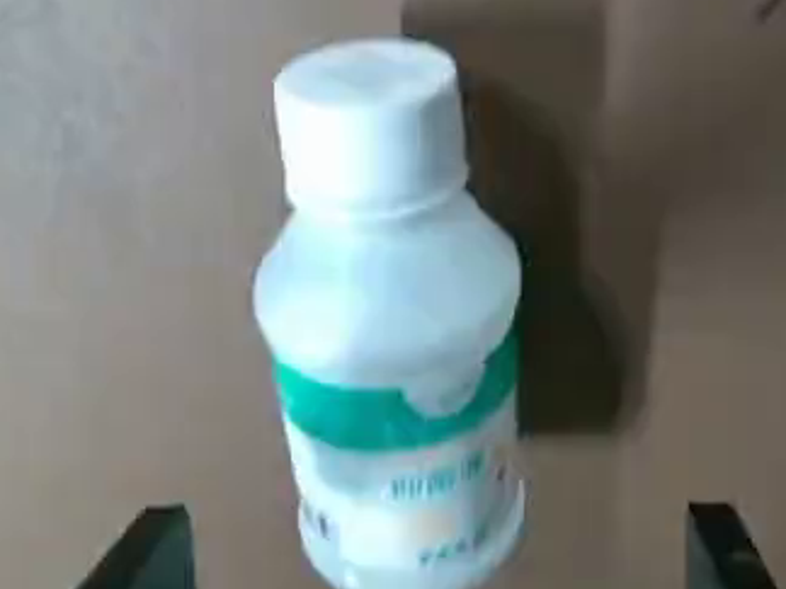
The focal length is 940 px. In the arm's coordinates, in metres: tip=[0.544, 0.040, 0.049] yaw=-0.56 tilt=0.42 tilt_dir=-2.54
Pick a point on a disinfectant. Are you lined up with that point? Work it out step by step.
Disinfectant: pixel (394, 338)
Where the gripper would land: (455, 489)
Offset right in the image: about -0.009 m
Offset up in the image: about 0.032 m
Image right, in the arm's axes = (cos(yaw), sin(yaw)) = (cos(-0.56), sin(-0.56)) = (0.847, -0.531)
Image up, in the arm's axes = (-sin(yaw), cos(yaw)) = (0.531, 0.847)
Move = offset right * image right + offset up * image up = -0.009 * (0.847, -0.531) + 0.032 * (0.531, 0.847) = (0.009, 0.032) m
Target = tip + move = (0.544, 0.040) + (0.009, 0.032) = (0.553, 0.072) m
Length of the move = sqrt(0.009^2 + 0.032^2) = 0.033 m
Lined up (within 0.02 m)? 0.033 >= 0.02, so no
